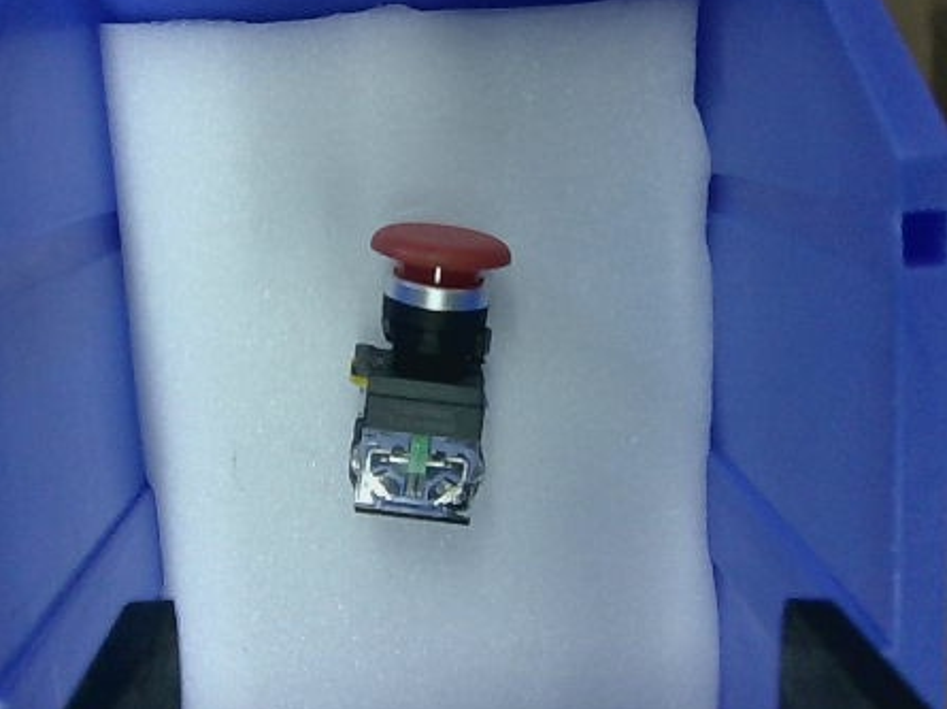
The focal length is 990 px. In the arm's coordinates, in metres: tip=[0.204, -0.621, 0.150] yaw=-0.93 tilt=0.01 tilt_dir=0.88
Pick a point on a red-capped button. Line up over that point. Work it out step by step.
Red-capped button: pixel (433, 252)
Where the gripper would land: (461, 433)
Gap right in the image ≈ -0.007 m
Gap up in the image ≈ 0.050 m
Image right, in the arm's axes = (cos(yaw), sin(yaw)) = (cos(-0.93), sin(-0.93)) = (0.598, -0.802)
Image up, in the arm's axes = (-sin(yaw), cos(yaw)) = (0.802, 0.598)
Move = gap right * image right + gap up * image up = -0.007 * (0.598, -0.802) + 0.050 * (0.802, 0.598) = (0.036, 0.036) m
Goal = tip + move = (0.204, -0.621) + (0.036, 0.036) = (0.240, -0.585) m
Length of the move = sqrt(0.036^2 + 0.036^2) = 0.051 m
Already lined up (within 0.02 m)? 0.051 >= 0.02, so no
